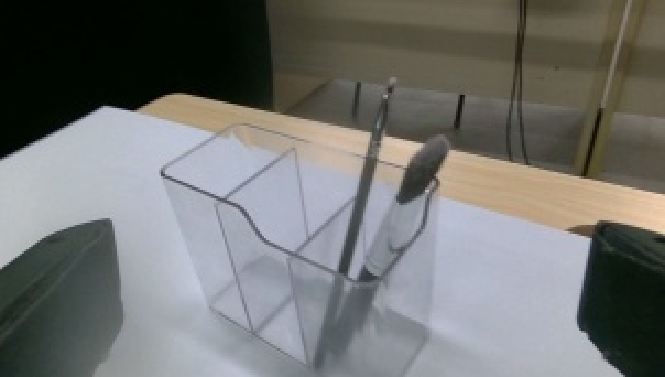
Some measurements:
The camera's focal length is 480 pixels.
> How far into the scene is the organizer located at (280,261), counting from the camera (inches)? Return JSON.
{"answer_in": 8.2}
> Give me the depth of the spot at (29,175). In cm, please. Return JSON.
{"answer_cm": 45.2}
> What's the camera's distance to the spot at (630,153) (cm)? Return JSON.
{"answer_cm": 162.4}
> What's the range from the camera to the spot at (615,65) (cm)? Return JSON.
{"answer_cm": 126.2}
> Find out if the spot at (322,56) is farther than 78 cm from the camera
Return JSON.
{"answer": true}
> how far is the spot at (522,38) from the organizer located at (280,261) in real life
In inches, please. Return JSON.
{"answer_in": 51.5}
